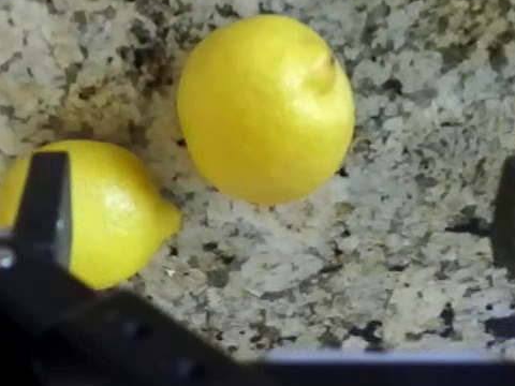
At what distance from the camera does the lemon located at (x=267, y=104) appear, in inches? It's about 9.8 in away.
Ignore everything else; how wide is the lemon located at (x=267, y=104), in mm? I'd estimate 57 mm.
